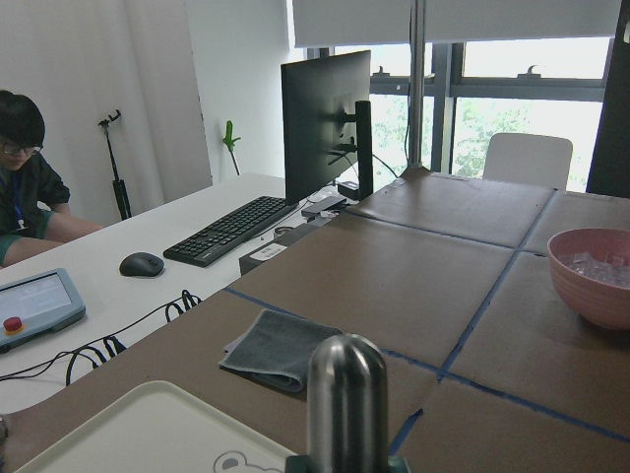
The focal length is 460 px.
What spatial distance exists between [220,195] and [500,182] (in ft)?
2.939

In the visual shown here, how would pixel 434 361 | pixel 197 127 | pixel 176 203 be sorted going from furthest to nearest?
pixel 197 127, pixel 176 203, pixel 434 361

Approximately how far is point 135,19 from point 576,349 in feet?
8.122

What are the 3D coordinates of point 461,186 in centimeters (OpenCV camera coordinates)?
(39.1, -14.0, 122.8)

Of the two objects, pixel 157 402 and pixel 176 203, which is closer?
pixel 157 402

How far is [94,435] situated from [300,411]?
9.31 inches

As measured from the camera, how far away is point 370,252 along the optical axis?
90.5 cm

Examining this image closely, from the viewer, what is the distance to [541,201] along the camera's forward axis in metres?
1.104

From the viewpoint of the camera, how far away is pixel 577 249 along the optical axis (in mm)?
736

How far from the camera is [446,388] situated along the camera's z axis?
56.5cm

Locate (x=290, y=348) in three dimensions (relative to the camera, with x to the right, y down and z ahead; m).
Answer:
(-0.034, 0.150, 0.627)

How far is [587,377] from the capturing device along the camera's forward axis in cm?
56.7

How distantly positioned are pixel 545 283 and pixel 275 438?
526mm

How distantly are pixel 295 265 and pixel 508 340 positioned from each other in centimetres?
39.6

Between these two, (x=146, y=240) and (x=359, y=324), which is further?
(x=146, y=240)

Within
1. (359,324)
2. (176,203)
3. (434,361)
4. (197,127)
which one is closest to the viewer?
(434,361)

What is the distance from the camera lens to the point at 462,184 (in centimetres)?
124.4

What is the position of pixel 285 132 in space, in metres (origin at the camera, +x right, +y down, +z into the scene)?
(-0.066, -0.237, 1.021)

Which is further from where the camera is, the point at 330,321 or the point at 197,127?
the point at 197,127

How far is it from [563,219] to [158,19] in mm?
2087

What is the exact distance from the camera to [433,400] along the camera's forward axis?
54.9 centimetres

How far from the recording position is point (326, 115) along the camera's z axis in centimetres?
116.2

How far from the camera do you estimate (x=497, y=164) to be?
206.1cm
